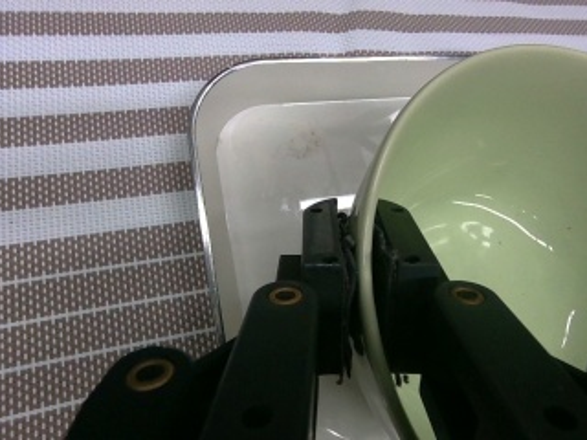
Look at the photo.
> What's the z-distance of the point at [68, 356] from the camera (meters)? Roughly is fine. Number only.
0.12
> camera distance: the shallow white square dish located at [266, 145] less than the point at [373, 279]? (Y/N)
N.
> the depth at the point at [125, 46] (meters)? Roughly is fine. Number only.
0.16
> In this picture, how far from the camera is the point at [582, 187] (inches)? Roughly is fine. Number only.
5
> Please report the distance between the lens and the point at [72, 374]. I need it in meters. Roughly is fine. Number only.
0.12
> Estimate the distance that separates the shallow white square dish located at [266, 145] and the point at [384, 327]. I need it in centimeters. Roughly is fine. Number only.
9
